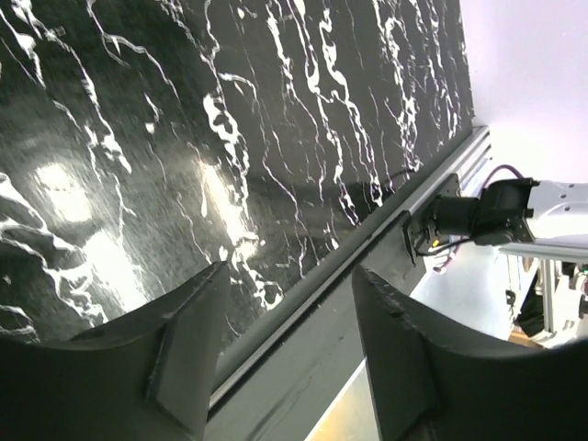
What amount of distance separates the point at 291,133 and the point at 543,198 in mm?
335

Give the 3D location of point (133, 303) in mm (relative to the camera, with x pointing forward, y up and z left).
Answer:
(260, -58, 118)

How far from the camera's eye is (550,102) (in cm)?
66.9

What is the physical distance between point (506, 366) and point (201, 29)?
313 millimetres

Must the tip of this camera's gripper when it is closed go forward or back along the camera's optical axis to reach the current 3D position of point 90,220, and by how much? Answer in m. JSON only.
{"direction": "forward", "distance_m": 0.087}

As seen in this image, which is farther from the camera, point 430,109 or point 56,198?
point 430,109

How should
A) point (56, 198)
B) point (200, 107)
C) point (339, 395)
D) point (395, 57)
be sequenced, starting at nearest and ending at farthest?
point (56, 198) → point (200, 107) → point (339, 395) → point (395, 57)

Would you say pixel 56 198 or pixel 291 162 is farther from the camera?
pixel 291 162

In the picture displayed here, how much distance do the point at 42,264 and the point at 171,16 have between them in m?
0.197

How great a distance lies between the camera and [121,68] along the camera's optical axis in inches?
9.62

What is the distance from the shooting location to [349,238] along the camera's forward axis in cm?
44.1

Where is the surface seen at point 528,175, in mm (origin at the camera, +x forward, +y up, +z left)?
(774, 107, -509)

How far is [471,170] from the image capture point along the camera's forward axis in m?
0.704

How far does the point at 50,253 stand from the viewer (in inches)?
8.72

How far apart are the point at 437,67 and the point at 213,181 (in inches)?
18.37

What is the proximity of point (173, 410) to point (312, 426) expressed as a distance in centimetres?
37.6

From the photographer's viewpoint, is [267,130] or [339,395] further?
[339,395]

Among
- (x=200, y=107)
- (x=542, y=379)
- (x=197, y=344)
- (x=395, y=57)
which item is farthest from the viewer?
(x=395, y=57)

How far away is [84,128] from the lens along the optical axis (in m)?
0.230

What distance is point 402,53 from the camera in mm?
502

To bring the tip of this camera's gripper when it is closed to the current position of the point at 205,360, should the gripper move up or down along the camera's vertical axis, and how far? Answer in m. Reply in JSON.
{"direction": "down", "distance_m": 0.023}

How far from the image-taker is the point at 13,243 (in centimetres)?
20.9

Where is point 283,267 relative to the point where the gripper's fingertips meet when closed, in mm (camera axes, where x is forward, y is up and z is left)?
(214, -25, 10)

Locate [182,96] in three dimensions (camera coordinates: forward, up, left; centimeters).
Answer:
(27.7, 9.9, 8.8)

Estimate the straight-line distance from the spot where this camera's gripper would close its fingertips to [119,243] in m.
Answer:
0.159

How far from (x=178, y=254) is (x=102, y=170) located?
8.3 cm

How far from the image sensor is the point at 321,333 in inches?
16.07
